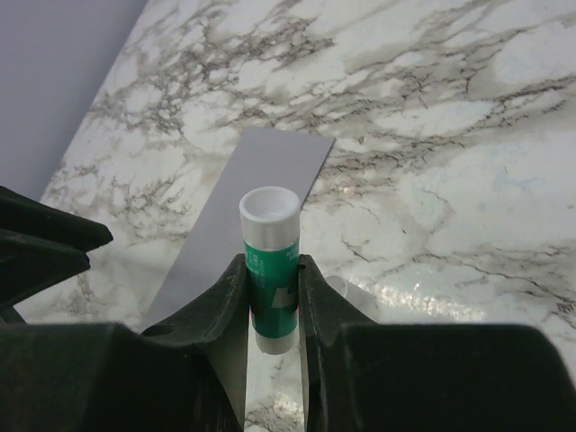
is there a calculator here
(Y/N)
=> N
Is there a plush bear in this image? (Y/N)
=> N
What's the distance to the glue stick from the camera position? Give it in meters. Not visible? Then just say 'NOT_FOUND'.
=> 0.110
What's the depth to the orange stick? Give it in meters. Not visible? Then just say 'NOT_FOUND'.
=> NOT_FOUND
